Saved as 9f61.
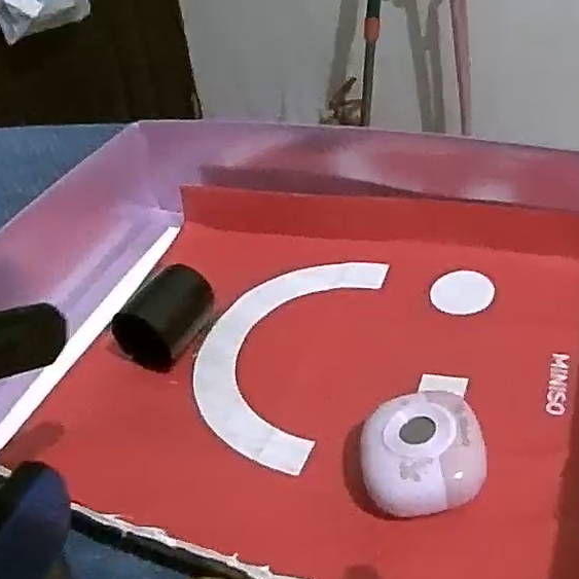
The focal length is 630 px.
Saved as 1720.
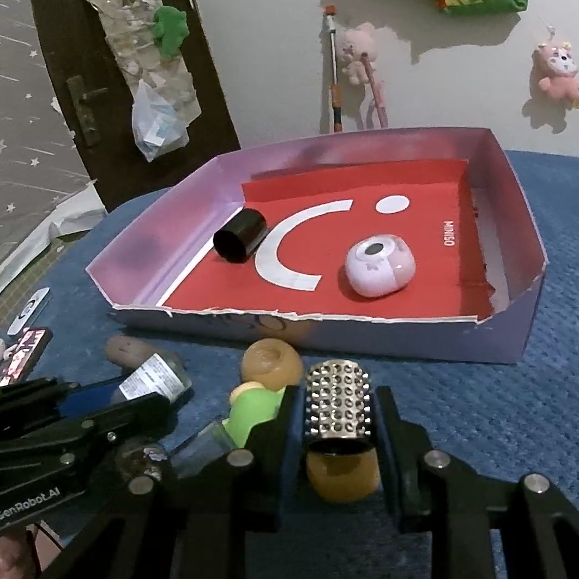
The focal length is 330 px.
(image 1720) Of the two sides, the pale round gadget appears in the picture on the right.
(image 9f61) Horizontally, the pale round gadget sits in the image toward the right.
